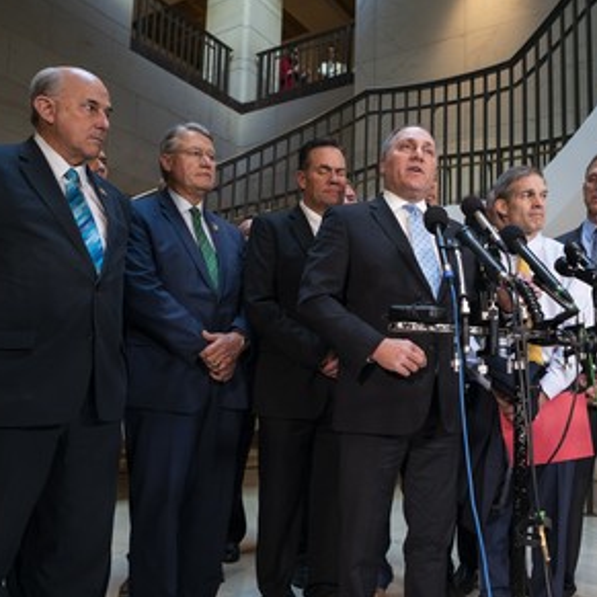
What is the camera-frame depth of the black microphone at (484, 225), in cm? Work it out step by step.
Edge pixels: (469, 196), (499, 254)
True size across the view ≈ 13.9 cm
Apparent size = √((499 - 469)² + (254 - 196)²) = 65 px
Focal length ≈ 640 px
Distance = focal length · true size / apparent size = 640 · 13.9 / 65 = 136.9 cm
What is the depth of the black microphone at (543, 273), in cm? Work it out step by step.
Edge pixels: (502, 228), (571, 317)
True size across the view ≈ 22.7 cm
Apparent size = √((571 - 502)² + (317 - 228)²) = 113 px
Distance = focal length · true size / apparent size = 640 · 22.7 / 113 = 128.6 cm
